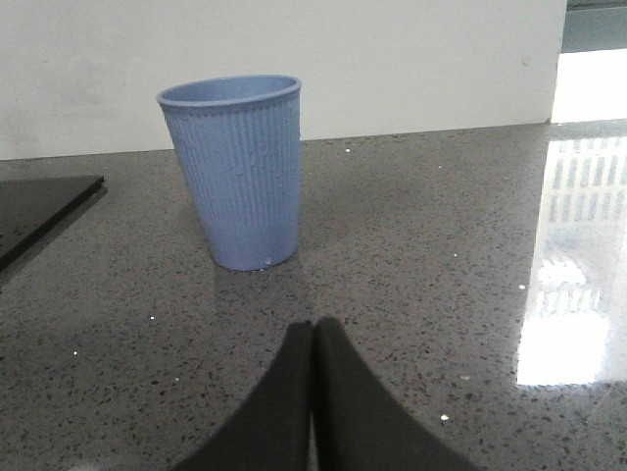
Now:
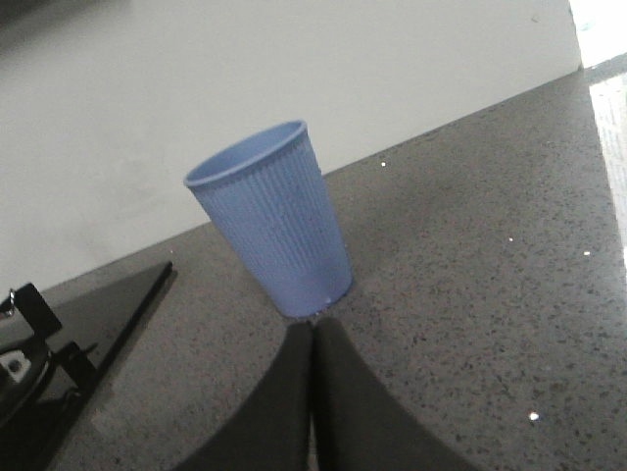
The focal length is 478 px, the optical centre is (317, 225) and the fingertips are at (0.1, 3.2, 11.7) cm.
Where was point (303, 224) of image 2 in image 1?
[269, 180]
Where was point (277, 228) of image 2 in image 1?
[243, 176]
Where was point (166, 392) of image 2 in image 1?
[71, 305]
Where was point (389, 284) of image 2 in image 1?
[331, 263]
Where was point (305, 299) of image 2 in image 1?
[245, 254]
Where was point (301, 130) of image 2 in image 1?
[295, 88]
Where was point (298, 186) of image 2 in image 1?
[276, 142]
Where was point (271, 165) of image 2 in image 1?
[257, 111]
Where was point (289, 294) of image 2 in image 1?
[231, 245]
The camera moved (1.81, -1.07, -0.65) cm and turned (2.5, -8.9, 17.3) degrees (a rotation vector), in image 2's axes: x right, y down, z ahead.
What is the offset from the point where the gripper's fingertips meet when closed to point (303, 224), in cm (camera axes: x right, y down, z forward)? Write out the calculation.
Same point in image 1: (269, 180)
Lens distortion: small
With the camera's turn undone = (269, 180) rotated by (-2.5, 8.9, -17.3) degrees = (334, 206)
Parallax in x = 334 - 303 = 31 px
Pixels from centre = 334 - 317 = 17 px
Depth = (focal length · move right - pixels from centre · move ahead) / parallax = (478 · 1.81 - 17 · (-0.65)) / 31 = (865.18 - (-11.05)) / 31 = 876.23 / 31 = 28.3 cm
Right of the camera = (x - centre x) · depth / focal length = (303 - 317) · 28.3 / 478 = -0.8 cm
Down from the camera = (y - centre y) · depth / focal length = (224 - 225) · 28.3 / 478 = -0.1 cm
From the fingertips = (right, down, depth) - fingertips = (-0.8, -0.1, 28.3) - (0.1, 3.2, 11.7) = (-0.9, -3.3, 16.6) cm
If I closed now, would that point be between the fingertips? no
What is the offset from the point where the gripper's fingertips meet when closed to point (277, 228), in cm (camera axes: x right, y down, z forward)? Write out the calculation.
Same point in image 1: (243, 176)
Lens distortion: small
With the camera's turn undone = (243, 176) rotated by (-2.5, 8.9, -17.3) degrees = (309, 210)
Parallax in x = 309 - 277 = 32 px
Pixels from centre = 309 - 317 = -8 px
Depth = (focal length · move right - pixels from centre · move ahead) / parallax = (478 · 1.81 - (-8) · (-0.65)) / 32 = (865.18 - 5.2) / 32 = 859.98 / 32 = 26.9 cm
Right of the camera = (x - centre x) · depth / focal length = (277 - 317) · 26.9 / 478 = -2.3 cm
Down from the camera = (y - centre y) · depth / focal length = (228 - 225) · 26.9 / 478 = 0.2 cm
From the fingertips = (right, down, depth) - fingertips = (-2.3, 0.2, 26.9) - (0.1, 3.2, 11.7) = (-2.4, -3.0, 15.2) cm
If I closed now, would that point be between the fingertips? no
